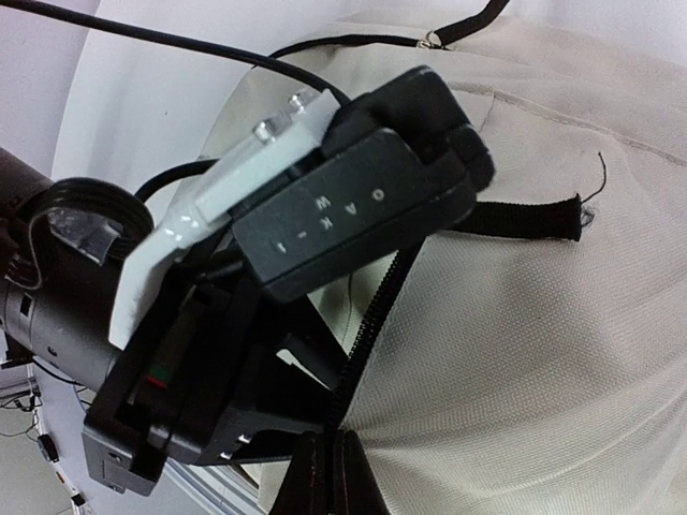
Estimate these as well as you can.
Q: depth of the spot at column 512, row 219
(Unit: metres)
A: It's about 0.112 m away.
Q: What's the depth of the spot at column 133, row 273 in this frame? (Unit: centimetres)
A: It's 9.1 cm away.
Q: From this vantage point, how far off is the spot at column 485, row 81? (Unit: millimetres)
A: The depth is 157 mm.
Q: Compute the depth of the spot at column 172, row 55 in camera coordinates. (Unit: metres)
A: The spot at column 172, row 55 sits about 0.349 m away.
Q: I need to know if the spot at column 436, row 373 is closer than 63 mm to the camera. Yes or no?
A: No.
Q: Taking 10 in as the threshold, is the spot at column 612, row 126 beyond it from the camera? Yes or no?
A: No.
